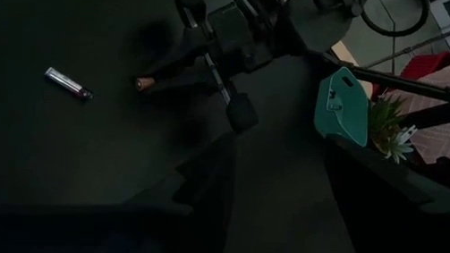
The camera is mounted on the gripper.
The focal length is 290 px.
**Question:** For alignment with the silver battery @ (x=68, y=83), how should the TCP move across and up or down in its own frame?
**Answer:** 188 millimeters to the left, then 29 millimeters down.

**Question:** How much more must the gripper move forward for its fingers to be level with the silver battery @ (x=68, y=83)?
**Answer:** 165 millimeters.

